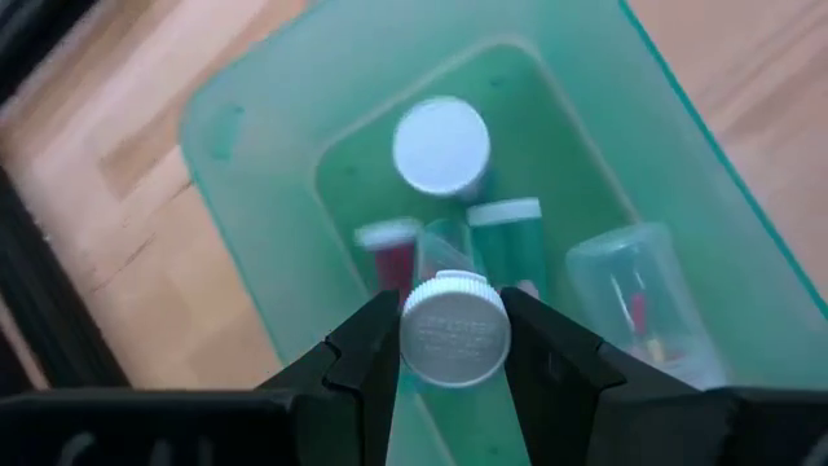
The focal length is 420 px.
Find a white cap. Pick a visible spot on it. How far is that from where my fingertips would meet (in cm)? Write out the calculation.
Where the fingertips would meet: at (455, 309), depth ≈ 11.0 cm
White cap: at (441, 135), depth ≈ 12.6 cm
Ahead = object depth - fingertip depth = 12.6 - 11.0 = 1.6 cm
Right of the fingertips ≈ -0.3 cm
Down from the fingertips ≈ -4.9 cm
Total distance = √(ahead² + right² + down²) = √(1.6² + (-0.3)² + (-4.9)²) = 5.2 cm
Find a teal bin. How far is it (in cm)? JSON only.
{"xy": [604, 149], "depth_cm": 17.1}
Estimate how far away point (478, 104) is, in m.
0.183
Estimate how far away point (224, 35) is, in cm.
21.3
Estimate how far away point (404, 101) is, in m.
0.191
